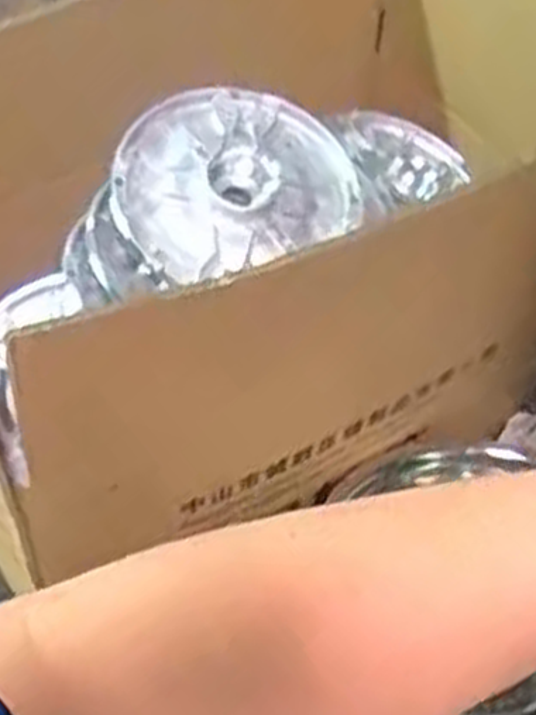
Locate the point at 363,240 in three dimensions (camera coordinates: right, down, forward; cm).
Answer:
(5.0, -6.1, 58.5)

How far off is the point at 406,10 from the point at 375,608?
0.620 metres

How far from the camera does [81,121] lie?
31.24 inches

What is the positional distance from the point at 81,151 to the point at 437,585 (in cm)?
56.6

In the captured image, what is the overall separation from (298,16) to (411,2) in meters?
0.086

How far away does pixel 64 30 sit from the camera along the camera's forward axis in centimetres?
73.8

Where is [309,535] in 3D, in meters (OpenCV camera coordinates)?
(0.012, 0.053, 0.322)

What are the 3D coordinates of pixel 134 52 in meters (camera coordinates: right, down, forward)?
(-0.093, -0.209, 0.780)

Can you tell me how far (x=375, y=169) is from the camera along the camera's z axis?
2.262 ft

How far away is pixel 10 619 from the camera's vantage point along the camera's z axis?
303mm

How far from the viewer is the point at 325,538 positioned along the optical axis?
322 millimetres

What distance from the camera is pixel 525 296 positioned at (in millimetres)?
742

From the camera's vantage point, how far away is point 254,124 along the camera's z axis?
640 millimetres

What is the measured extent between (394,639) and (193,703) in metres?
0.066

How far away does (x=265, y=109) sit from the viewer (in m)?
0.645

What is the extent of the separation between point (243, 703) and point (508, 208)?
41.6 centimetres

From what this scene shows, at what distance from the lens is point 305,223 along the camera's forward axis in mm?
612

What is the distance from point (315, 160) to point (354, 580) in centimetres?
36.6
